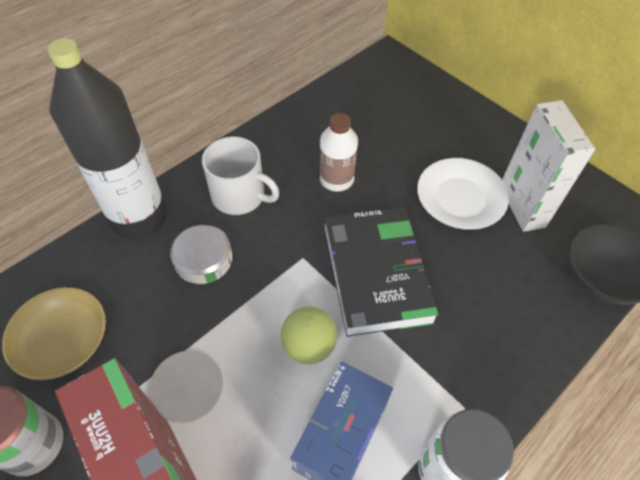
Range to the mug @ (x=236, y=164)?
1) 146.3 centimeters 2) 31.6 centimeters 3) 52.7 centimeters 4) 87.8 centimeters
=> 4
Which one's further back, the book @ (x=378, y=272) or the jar @ (x=468, y=448)?
1) the jar 2) the book
=> 2
Find the distance between the can @ (x=201, y=254) and the camera.
1) 45.5 centimeters 2) 15.8 centimeters 3) 26.8 centimeters 4) 77.1 centimeters
=> 4
What distance separates point (x=158, y=369) from the camera?
1) 70.9 centimeters 2) 46.5 centimeters
=> 1
Depth reading at point (x=427, y=147)?
1) 55.5 centimeters 2) 93.7 centimeters
=> 2
